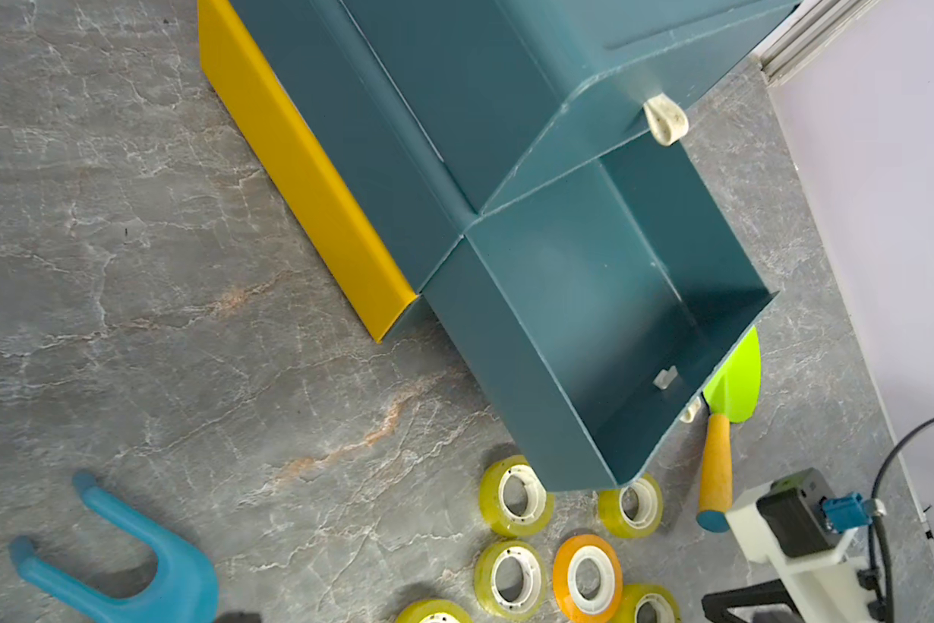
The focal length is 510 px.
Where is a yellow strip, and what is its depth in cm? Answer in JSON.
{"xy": [233, 62], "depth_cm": 29.0}
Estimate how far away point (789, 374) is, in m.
0.538
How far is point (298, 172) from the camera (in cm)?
29.3
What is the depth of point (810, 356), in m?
0.569
